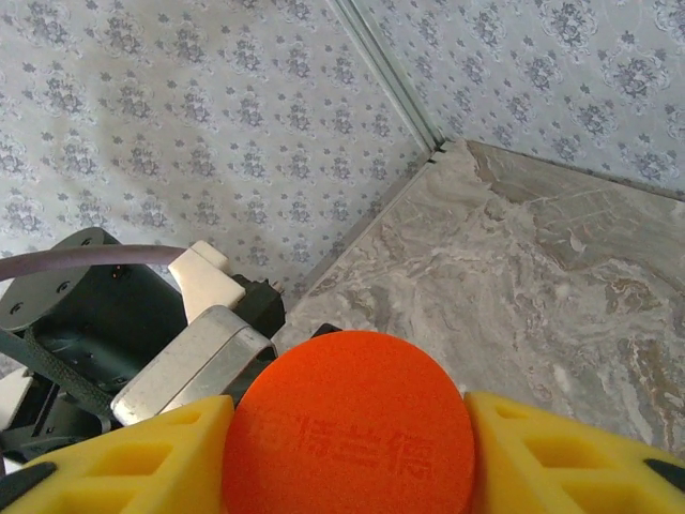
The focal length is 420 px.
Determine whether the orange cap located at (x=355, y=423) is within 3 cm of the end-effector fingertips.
yes
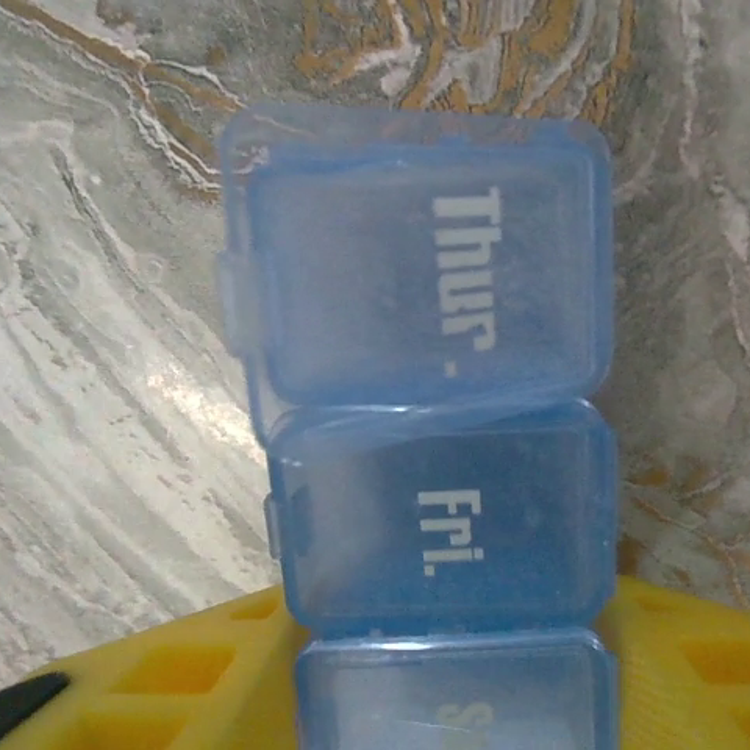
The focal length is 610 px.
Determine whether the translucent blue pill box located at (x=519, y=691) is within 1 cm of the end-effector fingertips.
no
